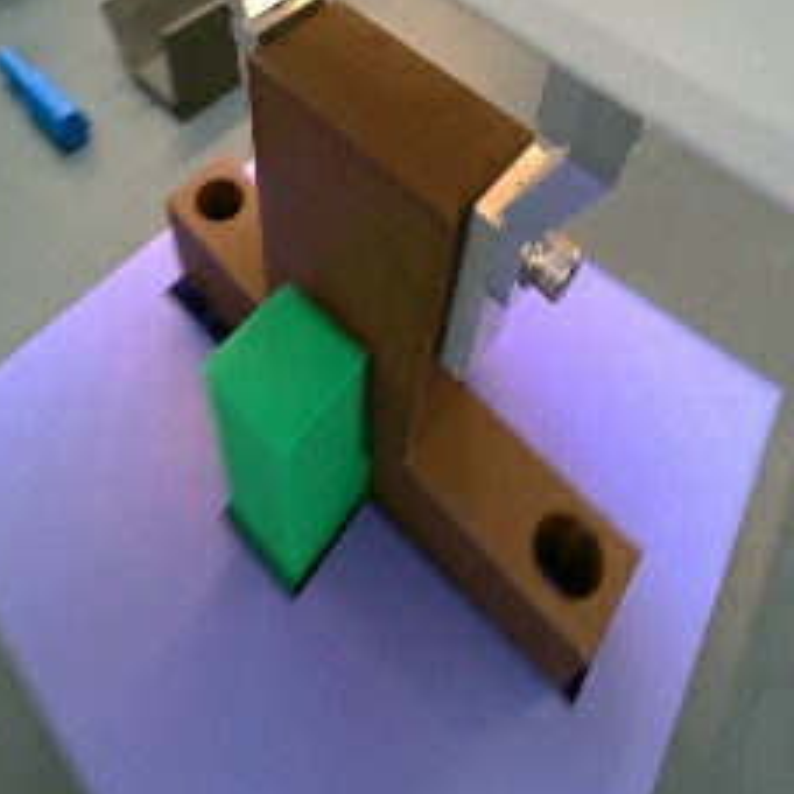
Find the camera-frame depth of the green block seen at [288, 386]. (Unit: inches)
About 5.3 inches.

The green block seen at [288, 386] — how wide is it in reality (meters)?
About 0.040 meters.

